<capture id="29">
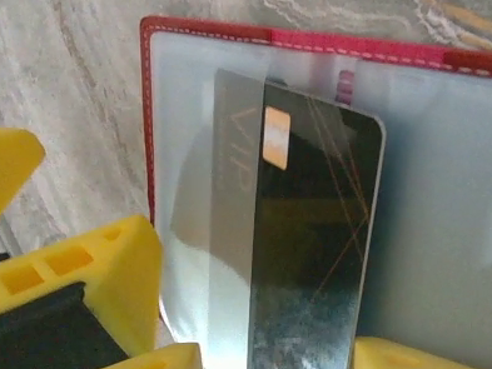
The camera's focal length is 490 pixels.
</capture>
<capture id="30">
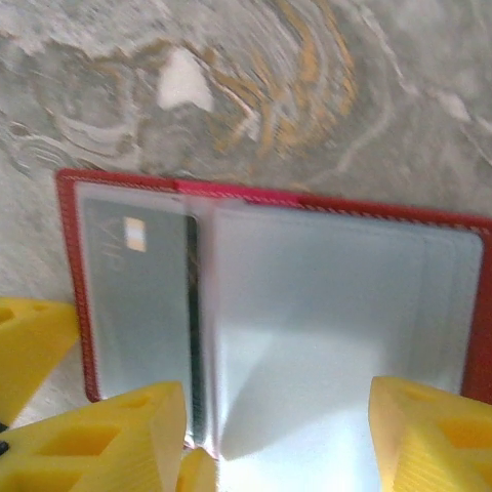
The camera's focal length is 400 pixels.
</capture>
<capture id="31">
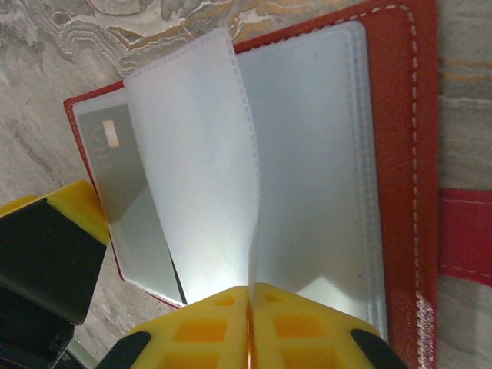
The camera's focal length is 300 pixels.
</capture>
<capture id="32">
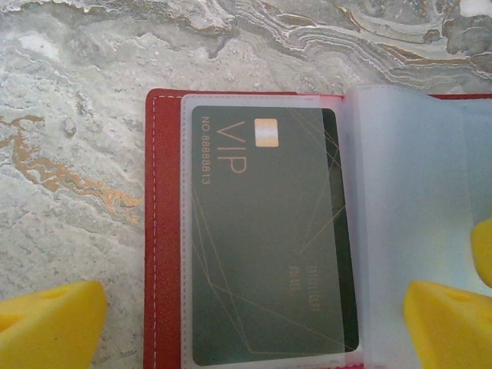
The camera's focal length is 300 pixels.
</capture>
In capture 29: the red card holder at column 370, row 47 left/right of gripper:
right
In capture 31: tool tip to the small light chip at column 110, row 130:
9.0 centimetres
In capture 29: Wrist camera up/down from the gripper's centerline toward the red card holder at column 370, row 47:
up
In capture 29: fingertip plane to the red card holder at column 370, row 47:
2.3 centimetres
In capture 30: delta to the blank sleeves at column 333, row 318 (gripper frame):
1.6 centimetres to the right, 0.7 centimetres up, 2.2 centimetres forward
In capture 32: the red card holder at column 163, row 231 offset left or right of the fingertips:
3.2 centimetres to the left
